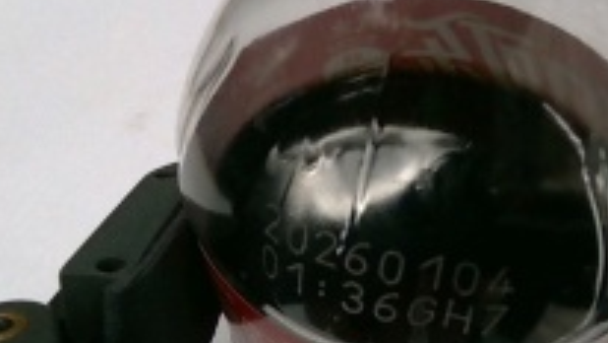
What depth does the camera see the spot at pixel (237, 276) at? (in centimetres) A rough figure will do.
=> roughly 8cm
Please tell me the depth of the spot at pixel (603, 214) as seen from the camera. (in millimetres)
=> roughly 70mm
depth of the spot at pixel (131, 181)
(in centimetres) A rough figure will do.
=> roughly 26cm
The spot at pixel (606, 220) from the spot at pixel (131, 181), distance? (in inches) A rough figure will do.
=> roughly 9in
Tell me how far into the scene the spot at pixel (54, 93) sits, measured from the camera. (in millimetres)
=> roughly 296mm
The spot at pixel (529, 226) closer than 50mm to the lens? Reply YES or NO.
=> NO
